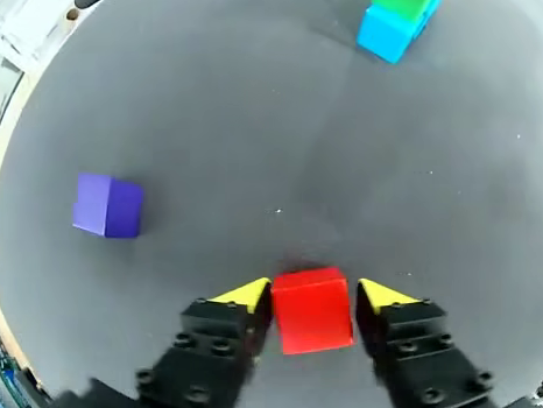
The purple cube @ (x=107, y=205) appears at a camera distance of 0.104 meters.
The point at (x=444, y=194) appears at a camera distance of 0.114 meters.
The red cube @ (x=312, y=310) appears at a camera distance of 0.090 meters.
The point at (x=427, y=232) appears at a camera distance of 0.114 meters.
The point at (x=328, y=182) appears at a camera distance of 0.122 meters.
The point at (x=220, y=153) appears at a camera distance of 0.130 meters.
